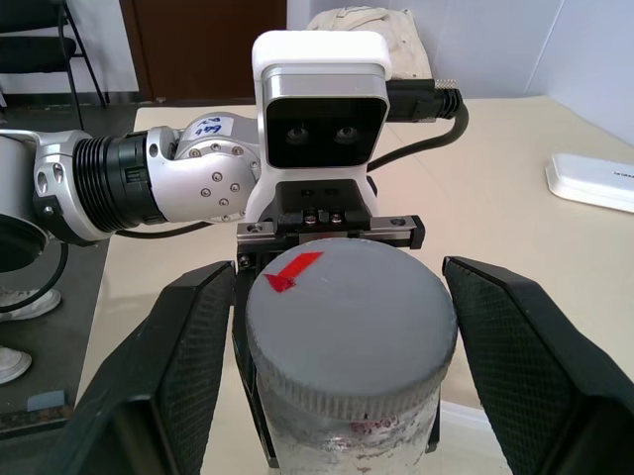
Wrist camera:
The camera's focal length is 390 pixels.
- For this photo, is the surface at (568, 183) or the lid at pixel (348, 316) closer to the camera?
= lid at pixel (348, 316)
- How far does the camera sit from the surface at (214, 149) (centimeters)?
= 22.1
- closest to cam between the surface at (216, 189) and the surface at (333, 194)?
= surface at (333, 194)
- What distance is the surface at (50, 145) from the camera at (centimeters)?
= 21.6
- between the surface at (314, 452) and the surface at (277, 91) which is further from camera
= surface at (277, 91)
